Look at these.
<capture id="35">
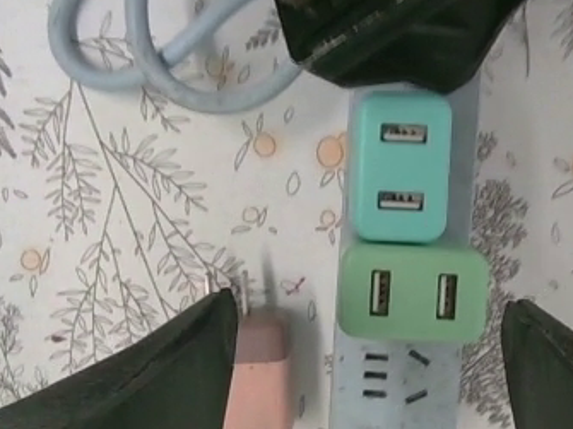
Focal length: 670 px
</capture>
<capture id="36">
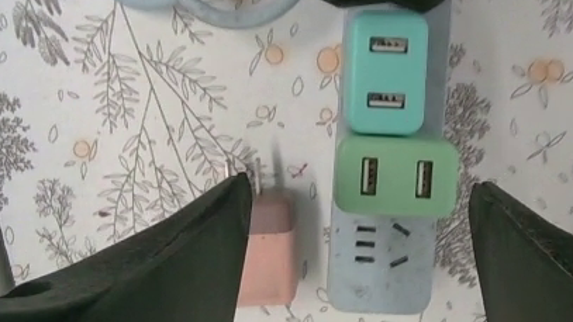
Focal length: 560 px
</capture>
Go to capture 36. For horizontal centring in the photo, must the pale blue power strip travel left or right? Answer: left
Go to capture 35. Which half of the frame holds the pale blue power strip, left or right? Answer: right
